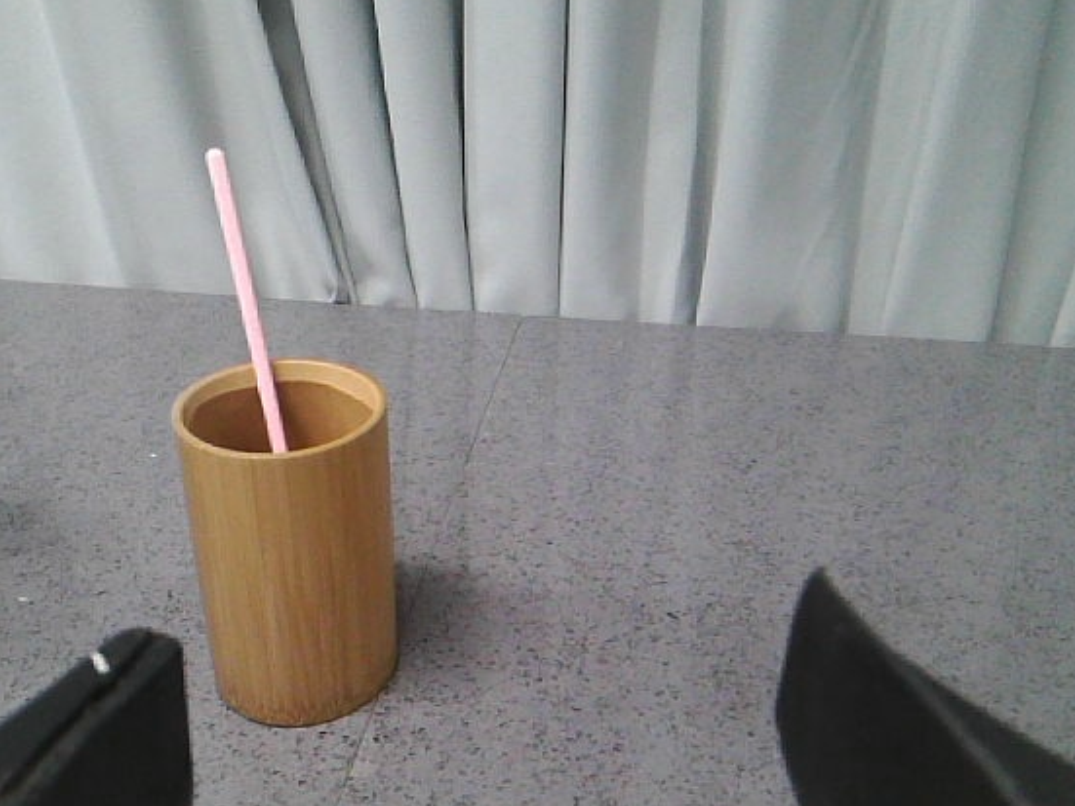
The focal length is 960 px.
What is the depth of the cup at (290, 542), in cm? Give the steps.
Actual size: about 7.6 cm
Edges: (195, 556), (390, 528)
Size in the image = sqrt((390 - 195)^2 + (556 - 528)^2) = 197 px
Depth = focal length * actual size / size in the image = 960 * 7.6 / 197 = 37.0 cm
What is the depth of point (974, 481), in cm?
55.9
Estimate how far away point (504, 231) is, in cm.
75.7
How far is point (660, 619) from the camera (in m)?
0.455
